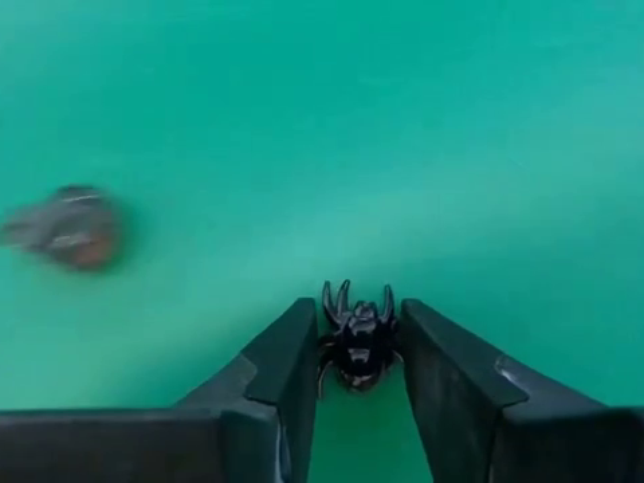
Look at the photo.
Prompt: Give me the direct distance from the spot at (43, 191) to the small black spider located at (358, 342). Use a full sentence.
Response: The distance separating the spot at (43, 191) and the small black spider located at (358, 342) is roughly 85 mm.

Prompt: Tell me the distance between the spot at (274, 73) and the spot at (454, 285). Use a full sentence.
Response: The estimated distance from the spot at (454, 285) to the spot at (274, 73) is 71 mm.

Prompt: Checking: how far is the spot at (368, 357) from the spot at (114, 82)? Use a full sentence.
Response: The spot at (368, 357) and the spot at (114, 82) are 94 mm apart.

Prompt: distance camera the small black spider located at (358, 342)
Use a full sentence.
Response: Relative to the camera, the small black spider located at (358, 342) sits at a depth of 101 mm.

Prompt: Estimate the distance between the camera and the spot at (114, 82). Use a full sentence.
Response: The depth of the spot at (114, 82) is 111 mm.

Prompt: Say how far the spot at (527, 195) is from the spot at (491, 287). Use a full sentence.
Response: The real-world distance between the spot at (527, 195) and the spot at (491, 287) is approximately 26 mm.

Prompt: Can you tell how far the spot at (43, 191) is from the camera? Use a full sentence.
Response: The camera is separated from the spot at (43, 191) by 105 mm.

